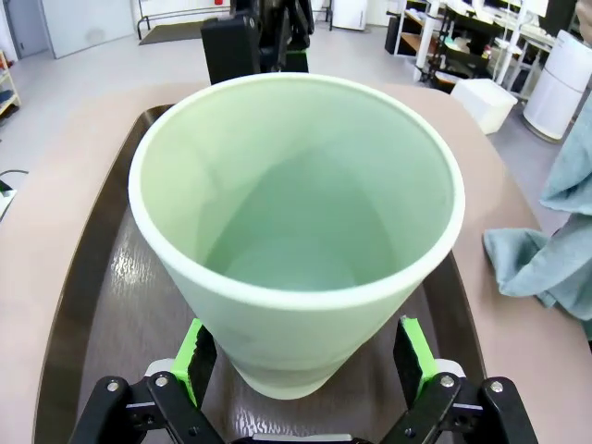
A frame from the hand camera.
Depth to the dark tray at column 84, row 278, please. 21.3 cm.
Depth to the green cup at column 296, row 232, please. 14.0 cm.
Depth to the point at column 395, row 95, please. 41.8 cm.
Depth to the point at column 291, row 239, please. 14.2 cm.
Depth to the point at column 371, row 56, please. 259.0 cm.
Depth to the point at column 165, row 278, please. 23.1 cm.
